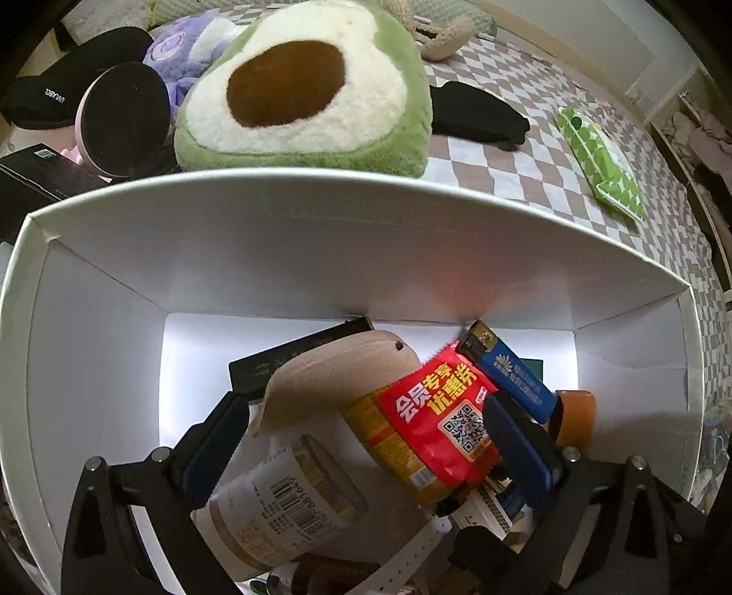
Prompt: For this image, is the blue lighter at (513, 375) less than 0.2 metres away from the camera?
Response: Yes

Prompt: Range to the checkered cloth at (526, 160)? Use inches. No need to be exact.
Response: 9 inches

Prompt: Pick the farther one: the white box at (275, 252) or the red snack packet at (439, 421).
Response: The red snack packet

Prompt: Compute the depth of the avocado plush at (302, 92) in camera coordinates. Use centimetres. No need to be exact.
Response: 10 centimetres

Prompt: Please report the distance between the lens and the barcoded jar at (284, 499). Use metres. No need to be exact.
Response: 0.09 metres

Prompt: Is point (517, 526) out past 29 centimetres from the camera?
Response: No

